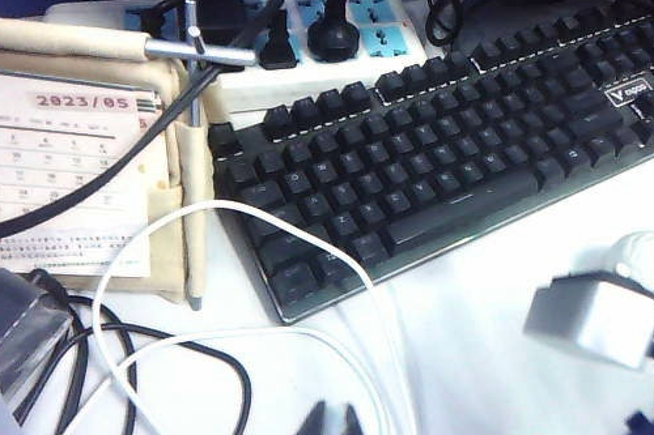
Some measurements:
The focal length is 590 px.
Where does the keyboard at <487, 156> sit laterally compared with the fingertips? Roughly is fine. Tell me briefly. Answer: Looks like 7 centimetres to the right.
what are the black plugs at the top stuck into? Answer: they're plugged into a white power strip with blue sockets.
How far forward, along the gripper's axis, is the keyboard at <487, 156> from the tips of the jaws? Roughly is fine. Tell me briefly. Answer: Estimated 30 centimetres.
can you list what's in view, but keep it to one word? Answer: electronics
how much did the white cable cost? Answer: can't tell from the photo
How far from the tips of my gripper is the desk calendar at <62, 166>? Roughly is fine. Answer in a sentence. Answer: It measures 25 centimetres.
